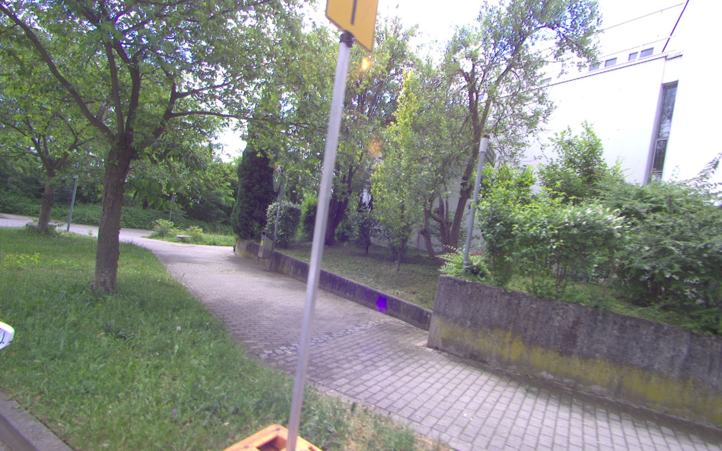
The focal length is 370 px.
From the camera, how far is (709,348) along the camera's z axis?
3.80 meters

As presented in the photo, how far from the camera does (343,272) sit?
9.50m

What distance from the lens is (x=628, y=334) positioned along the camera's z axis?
4.14m

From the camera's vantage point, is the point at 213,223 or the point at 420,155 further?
the point at 213,223

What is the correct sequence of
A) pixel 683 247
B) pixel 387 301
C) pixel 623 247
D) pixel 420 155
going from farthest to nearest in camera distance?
pixel 420 155
pixel 387 301
pixel 623 247
pixel 683 247

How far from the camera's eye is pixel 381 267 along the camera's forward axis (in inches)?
411

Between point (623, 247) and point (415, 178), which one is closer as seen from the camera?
point (623, 247)

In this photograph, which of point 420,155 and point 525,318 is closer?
point 525,318

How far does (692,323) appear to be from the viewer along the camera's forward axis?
4.22 meters

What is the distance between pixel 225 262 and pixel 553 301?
1063cm

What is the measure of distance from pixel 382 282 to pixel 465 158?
324 cm

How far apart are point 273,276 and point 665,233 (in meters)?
8.93

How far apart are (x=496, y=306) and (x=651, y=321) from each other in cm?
172

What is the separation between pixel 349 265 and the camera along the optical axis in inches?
416

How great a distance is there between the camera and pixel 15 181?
22.2 m

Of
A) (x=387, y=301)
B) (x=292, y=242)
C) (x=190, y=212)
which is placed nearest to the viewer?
(x=387, y=301)

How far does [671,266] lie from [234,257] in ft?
45.7

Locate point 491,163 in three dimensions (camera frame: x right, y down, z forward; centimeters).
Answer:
(197, -107, 569)

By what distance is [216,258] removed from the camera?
45.5ft

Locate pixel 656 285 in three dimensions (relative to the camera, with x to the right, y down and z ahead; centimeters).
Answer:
(431, 70, 545)

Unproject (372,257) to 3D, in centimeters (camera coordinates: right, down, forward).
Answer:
(30, 69, 1199)

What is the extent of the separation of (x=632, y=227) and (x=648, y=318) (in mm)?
1183

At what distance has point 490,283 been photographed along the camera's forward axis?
527cm
